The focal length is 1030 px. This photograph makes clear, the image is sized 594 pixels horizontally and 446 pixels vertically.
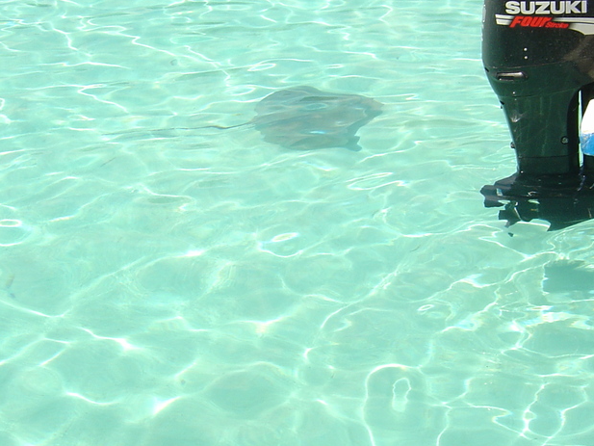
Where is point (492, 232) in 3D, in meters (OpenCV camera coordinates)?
(0.74, 0.04, 3.92)

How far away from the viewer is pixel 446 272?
12.3ft

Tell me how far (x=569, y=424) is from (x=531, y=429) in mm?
114

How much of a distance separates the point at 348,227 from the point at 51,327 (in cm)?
118

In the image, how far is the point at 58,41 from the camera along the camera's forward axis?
589 cm

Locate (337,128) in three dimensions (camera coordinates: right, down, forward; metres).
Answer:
(0.19, -0.44, 4.76)

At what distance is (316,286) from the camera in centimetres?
376

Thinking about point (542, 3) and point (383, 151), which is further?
point (383, 151)

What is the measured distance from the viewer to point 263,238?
404cm

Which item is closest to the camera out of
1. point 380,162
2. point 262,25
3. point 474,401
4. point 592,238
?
point 474,401

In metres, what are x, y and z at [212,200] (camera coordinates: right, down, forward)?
(-0.35, -0.09, 4.30)

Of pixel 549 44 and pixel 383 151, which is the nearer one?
pixel 549 44

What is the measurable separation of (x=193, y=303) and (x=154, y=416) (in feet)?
1.85

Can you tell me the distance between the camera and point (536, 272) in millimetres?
3701

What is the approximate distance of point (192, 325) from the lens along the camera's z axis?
363 centimetres

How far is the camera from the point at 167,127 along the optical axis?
4.90m

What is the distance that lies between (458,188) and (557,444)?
4.67 ft

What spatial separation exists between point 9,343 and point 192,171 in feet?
4.08

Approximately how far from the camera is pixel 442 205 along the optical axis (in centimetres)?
413

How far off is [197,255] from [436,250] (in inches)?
35.7

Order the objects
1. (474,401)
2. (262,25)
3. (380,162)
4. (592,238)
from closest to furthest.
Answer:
(474,401) < (592,238) < (380,162) < (262,25)

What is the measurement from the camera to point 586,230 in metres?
3.85

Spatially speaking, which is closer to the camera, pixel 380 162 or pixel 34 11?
pixel 380 162
